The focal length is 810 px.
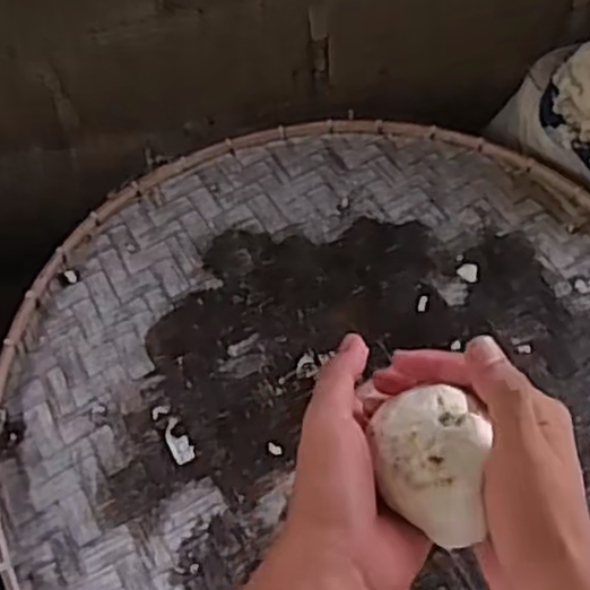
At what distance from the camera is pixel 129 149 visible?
1.055 meters

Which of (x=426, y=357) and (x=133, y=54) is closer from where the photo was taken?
(x=426, y=357)

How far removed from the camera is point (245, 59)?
96.4 centimetres

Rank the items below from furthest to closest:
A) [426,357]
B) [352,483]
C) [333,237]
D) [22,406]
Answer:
[333,237], [22,406], [426,357], [352,483]

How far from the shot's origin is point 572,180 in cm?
93.0

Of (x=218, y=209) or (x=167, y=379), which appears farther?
(x=218, y=209)

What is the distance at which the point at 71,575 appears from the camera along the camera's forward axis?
741 mm

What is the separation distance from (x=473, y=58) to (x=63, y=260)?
0.559 meters

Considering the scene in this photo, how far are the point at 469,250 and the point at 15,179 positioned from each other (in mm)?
603

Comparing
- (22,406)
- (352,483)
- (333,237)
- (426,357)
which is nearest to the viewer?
(352,483)

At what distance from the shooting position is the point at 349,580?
1.277 feet

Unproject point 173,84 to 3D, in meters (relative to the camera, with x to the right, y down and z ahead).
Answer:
(-0.147, -0.256, 0.978)

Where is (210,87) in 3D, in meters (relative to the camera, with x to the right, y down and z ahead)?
(-0.104, -0.255, 0.993)

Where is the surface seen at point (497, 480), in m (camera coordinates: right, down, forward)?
(0.098, 0.090, 0.395)

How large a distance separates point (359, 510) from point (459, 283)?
0.508 m

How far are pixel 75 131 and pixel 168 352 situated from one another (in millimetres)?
345

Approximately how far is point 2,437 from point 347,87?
586 mm

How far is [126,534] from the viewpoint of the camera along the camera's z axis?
2.496 ft

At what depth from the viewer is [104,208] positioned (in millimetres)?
955

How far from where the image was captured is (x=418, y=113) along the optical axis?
108.9 cm

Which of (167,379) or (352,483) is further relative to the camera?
(167,379)

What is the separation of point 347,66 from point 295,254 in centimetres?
26.1

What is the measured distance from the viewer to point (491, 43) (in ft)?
3.279
